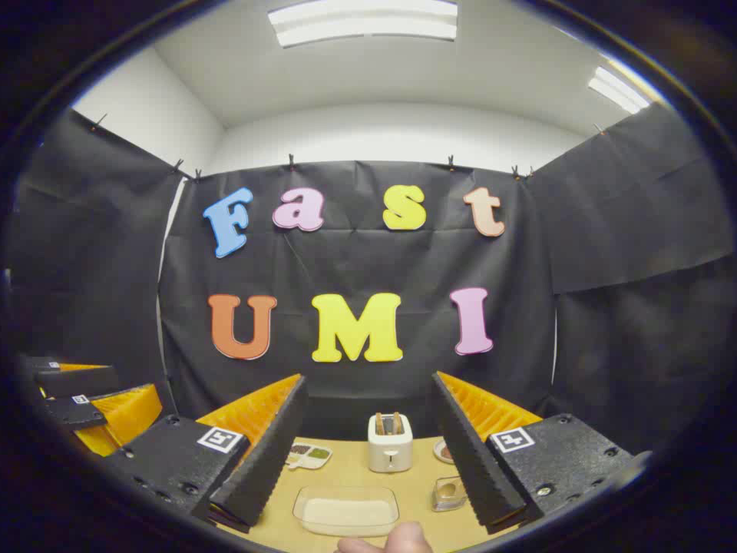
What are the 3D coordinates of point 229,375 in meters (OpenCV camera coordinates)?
(-0.571, 0.459, 0.821)

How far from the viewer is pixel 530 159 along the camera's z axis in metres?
1.372

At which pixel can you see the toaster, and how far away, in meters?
[390,445], 0.503 meters

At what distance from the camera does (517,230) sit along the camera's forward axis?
1076 mm

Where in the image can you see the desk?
(348,476)

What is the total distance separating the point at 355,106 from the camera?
150.0 cm

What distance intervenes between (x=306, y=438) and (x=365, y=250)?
89.9 centimetres

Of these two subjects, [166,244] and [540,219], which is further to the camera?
[540,219]

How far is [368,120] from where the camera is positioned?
1450 mm

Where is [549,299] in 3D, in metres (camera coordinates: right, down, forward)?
(0.879, 0.123, 0.955)

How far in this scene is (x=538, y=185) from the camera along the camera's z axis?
109.2cm

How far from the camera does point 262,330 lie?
2.941 ft

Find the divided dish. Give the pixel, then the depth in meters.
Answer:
(308, 454), 0.590 meters

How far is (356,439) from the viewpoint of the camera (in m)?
0.776

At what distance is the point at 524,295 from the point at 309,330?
0.970 meters

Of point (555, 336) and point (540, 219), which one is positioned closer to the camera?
point (555, 336)

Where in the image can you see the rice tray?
(345, 511)

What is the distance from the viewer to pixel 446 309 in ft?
3.176

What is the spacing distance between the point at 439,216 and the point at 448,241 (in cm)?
15.4

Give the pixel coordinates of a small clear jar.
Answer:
[447, 494]

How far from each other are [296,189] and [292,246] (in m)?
0.333

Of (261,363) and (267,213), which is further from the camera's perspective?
(267,213)
